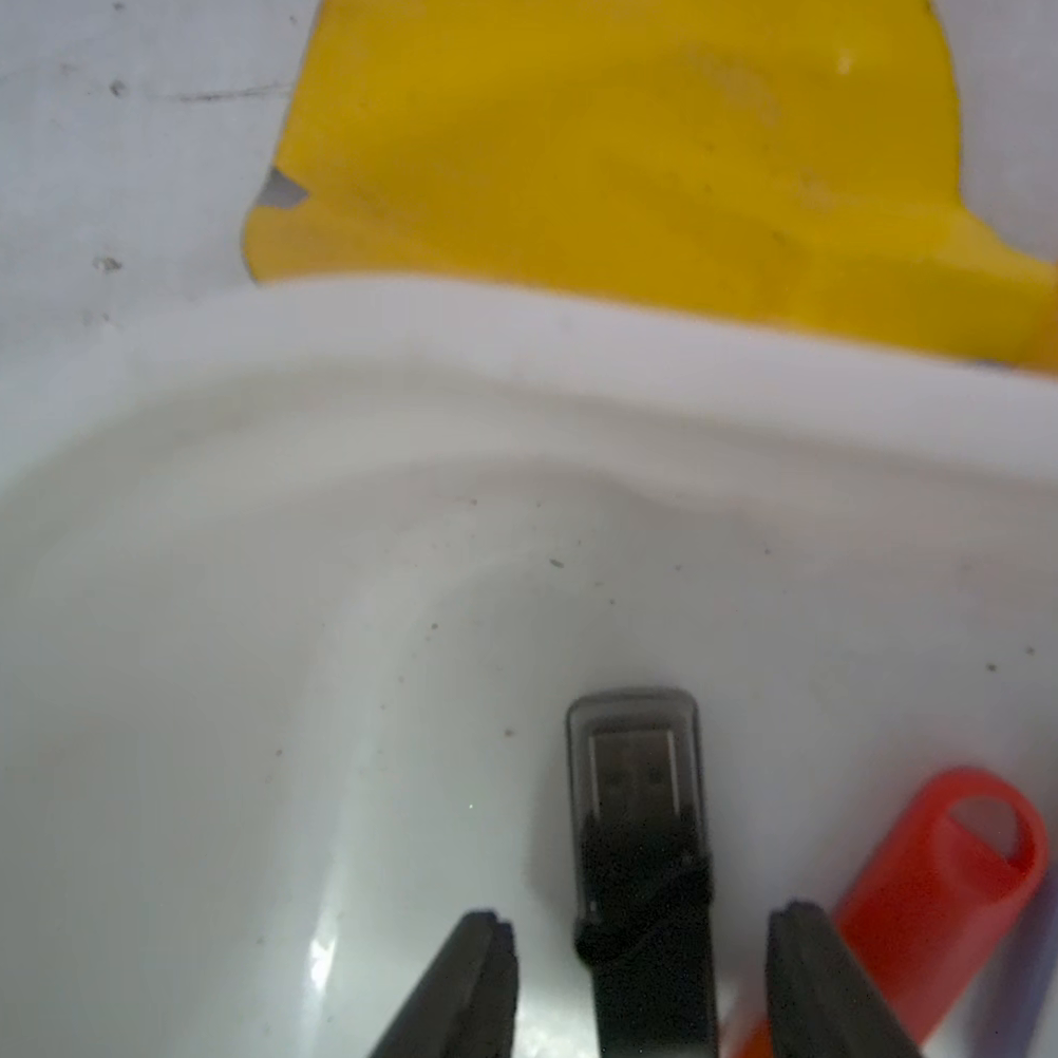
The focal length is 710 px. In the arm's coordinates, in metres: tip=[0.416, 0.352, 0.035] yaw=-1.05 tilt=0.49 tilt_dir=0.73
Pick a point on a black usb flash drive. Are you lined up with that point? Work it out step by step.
Black usb flash drive: pixel (643, 854)
Going straight down, the gripper lands at: (641, 933)
Gap right in the picture: about 0.000 m
Gap up in the picture: about 0.010 m
Picture right, in the arm's axes = (cos(yaw), sin(yaw)) = (cos(-1.05), sin(-1.05)) = (0.498, -0.867)
Picture up, in the arm's axes = (-sin(yaw), cos(yaw)) = (0.867, 0.498)
Move = gap right * picture right + gap up * picture up = 0.000 * (0.498, -0.867) + 0.010 * (0.867, 0.498) = (0.009, 0.005) m
New position = tip + move = (0.416, 0.352) + (0.009, 0.005) = (0.425, 0.357) m
Distance to move = sqrt(0.009^2 + 0.005^2) = 0.010 m
Lined up (within 0.02 m)? 0.010 < 0.02, so yes
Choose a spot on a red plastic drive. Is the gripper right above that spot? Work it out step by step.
Red plastic drive: pixel (940, 874)
Going straight down, the gripper lands at: (641, 933)
Gap right in the picture: about 0.040 m
Gap up in the picture: about 0.010 m
Picture right, in the arm's axes = (cos(yaw), sin(yaw)) = (cos(-1.05), sin(-1.05)) = (0.498, -0.867)
Picture up, in the arm's axes = (-sin(yaw), cos(yaw)) = (0.867, 0.498)
Move = gap right * picture right + gap up * picture up = 0.040 * (0.498, -0.867) + 0.010 * (0.867, 0.498) = (0.029, -0.030) m
New position = tip + move = (0.416, 0.352) + (0.029, -0.030) = (0.445, 0.322) m
Distance to move = sqrt(0.029^2 + (-0.030)^2) = 0.042 m
Lined up (within 0.02 m)? 0.042 >= 0.02, so no
